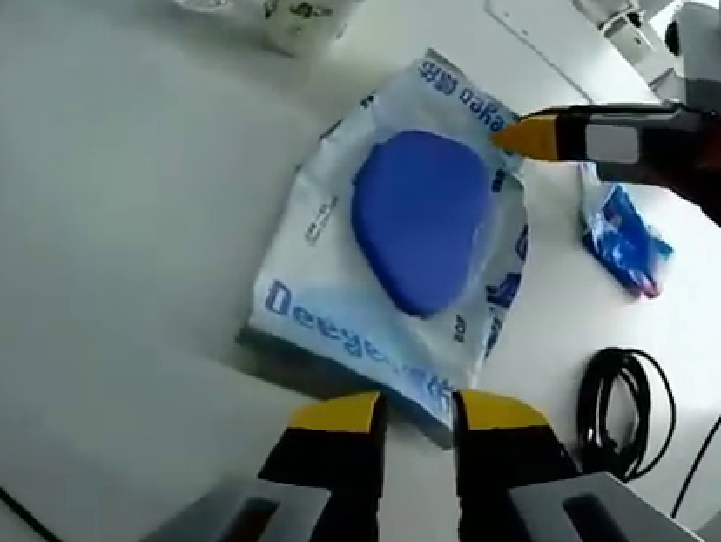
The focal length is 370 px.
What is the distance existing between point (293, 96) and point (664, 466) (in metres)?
0.429

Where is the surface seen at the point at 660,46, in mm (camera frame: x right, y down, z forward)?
(3012, -2274, 2278)

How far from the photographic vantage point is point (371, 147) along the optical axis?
0.180 m

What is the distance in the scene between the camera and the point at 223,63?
0.164 meters

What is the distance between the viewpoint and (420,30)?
0.834 feet

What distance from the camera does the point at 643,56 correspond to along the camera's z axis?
2135 mm

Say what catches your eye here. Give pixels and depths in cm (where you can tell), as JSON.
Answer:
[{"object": "small blue packet", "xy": [627, 236], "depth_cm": 28.0}, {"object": "coiled black cable", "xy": [619, 410]}, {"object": "clear plastic package", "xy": [410, 227]}, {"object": "white round table", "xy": [61, 201]}]

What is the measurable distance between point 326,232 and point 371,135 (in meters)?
0.063

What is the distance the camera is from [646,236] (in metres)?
0.278

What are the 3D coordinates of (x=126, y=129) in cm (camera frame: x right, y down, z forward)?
(-10.9, -5.8, 13.2)

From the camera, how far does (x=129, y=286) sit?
0.119 meters

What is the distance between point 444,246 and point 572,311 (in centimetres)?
11.8

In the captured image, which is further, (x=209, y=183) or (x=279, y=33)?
(x=279, y=33)

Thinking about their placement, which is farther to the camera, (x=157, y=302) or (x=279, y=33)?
(x=279, y=33)

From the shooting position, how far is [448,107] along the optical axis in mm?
212

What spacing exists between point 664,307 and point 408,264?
340 mm

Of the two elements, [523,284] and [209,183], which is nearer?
[209,183]

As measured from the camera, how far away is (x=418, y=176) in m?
0.183
